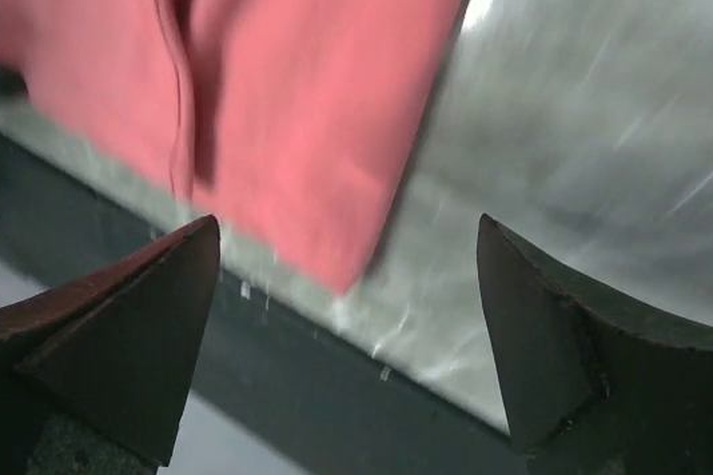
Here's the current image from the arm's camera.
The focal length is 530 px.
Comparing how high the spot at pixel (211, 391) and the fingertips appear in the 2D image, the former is lower.
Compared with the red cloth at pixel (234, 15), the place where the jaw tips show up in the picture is lower.
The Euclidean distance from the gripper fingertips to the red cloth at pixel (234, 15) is 93mm.
